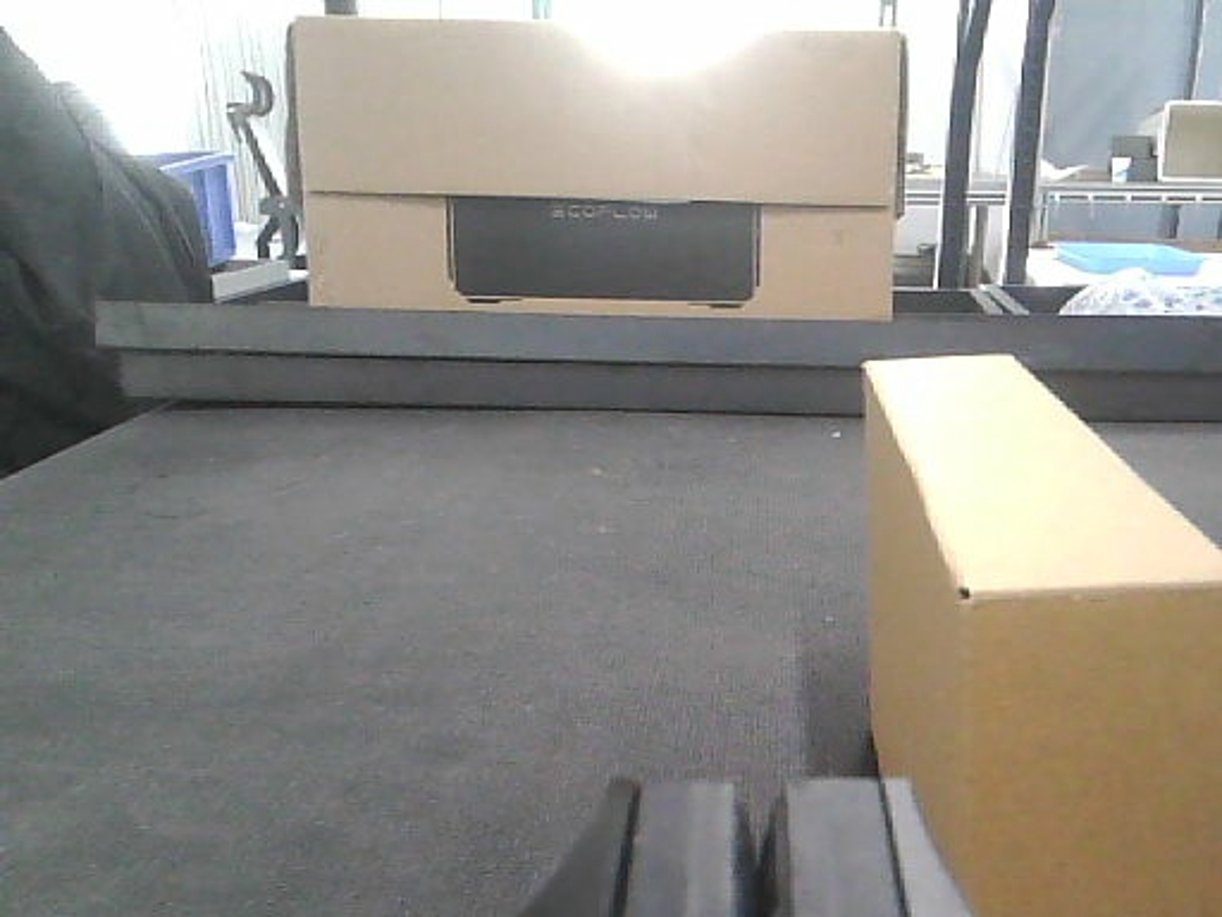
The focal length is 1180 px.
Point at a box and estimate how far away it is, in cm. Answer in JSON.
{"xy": [495, 168], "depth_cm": 91.6}
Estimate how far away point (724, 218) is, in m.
0.928
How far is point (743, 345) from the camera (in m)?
0.926
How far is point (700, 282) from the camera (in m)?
0.941
